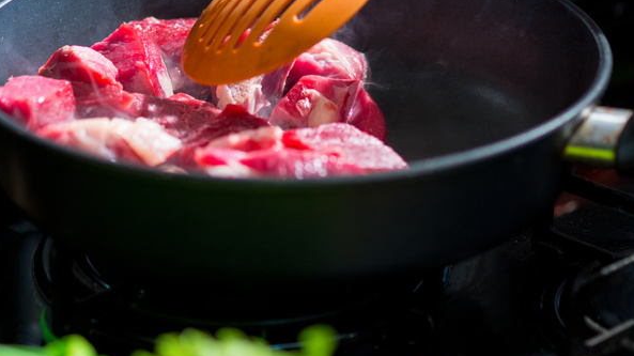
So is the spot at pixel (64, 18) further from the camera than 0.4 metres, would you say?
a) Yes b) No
a
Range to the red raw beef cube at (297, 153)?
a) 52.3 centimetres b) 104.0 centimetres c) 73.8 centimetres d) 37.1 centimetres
a
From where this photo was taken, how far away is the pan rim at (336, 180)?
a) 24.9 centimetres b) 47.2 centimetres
b
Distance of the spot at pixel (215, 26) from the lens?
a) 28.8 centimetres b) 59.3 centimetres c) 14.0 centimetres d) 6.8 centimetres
b
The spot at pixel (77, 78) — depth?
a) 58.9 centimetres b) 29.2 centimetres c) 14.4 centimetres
a
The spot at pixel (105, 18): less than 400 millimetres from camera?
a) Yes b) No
b
